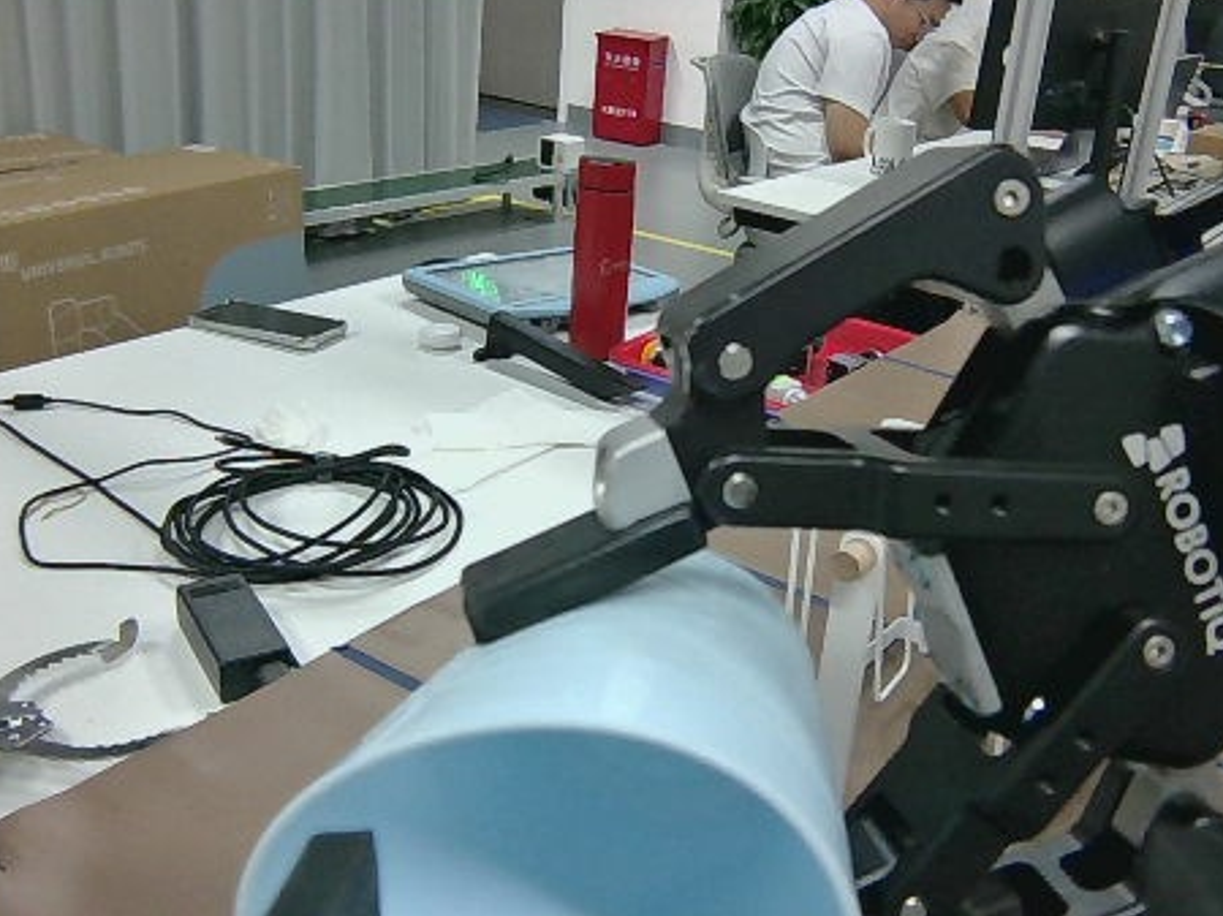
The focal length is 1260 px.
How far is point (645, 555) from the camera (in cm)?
19.1
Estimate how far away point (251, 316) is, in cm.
141.9
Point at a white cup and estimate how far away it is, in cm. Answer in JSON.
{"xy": [601, 803], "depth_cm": 18.9}
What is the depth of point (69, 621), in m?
0.85
